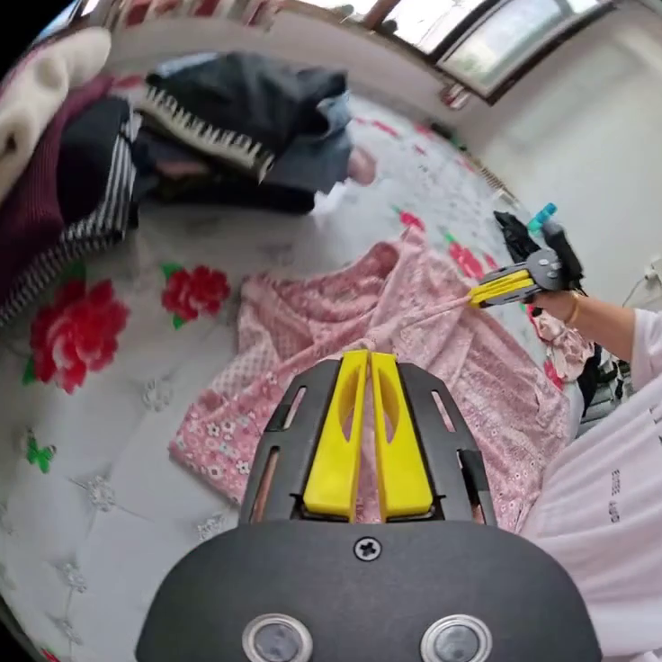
The surface at (153, 407) has a depth from the camera of 22 cm.
The photo places the surface at (217, 297) at a depth of 30 cm.
Going straight from the surface at (299, 317) to the surface at (217, 297) covers 11 cm.
The straight-line distance between the surface at (209, 390) and the surface at (460, 136) is 236 cm.
The camera is separated from the surface at (209, 390) by 23 cm.
